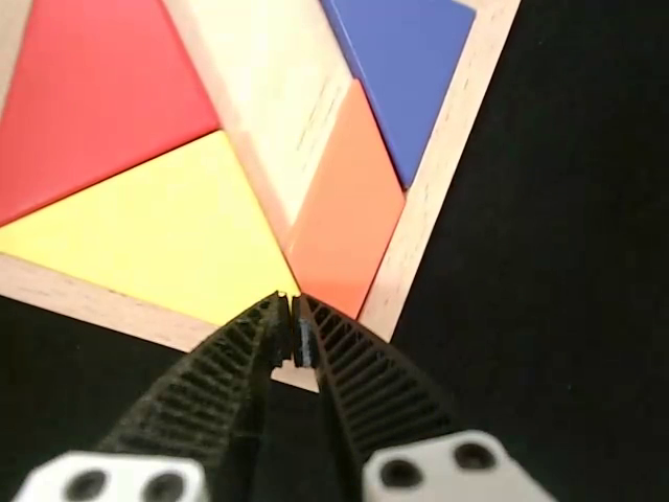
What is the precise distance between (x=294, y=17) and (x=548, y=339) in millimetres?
120

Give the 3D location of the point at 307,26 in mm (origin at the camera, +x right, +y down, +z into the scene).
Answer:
(-6, -59, 130)

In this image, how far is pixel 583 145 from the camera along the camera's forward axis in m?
0.140

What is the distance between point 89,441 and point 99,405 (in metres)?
0.012

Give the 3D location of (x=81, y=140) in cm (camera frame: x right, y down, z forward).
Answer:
(-6.6, -2.7, 12.7)

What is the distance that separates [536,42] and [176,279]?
0.400 ft

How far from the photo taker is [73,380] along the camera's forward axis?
13.7 cm

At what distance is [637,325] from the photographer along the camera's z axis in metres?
0.148

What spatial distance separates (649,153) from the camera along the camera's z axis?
0.141 meters

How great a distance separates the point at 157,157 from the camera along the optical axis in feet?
0.424

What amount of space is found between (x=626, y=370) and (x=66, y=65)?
18.6cm

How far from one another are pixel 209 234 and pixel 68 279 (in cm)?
4.0

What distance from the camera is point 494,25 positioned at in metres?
0.131

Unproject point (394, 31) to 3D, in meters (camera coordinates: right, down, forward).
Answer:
(0.018, -0.058, 0.130)

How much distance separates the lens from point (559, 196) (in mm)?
141

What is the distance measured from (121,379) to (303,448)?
0.058 m

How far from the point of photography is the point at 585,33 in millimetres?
135

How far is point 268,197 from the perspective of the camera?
0.134m
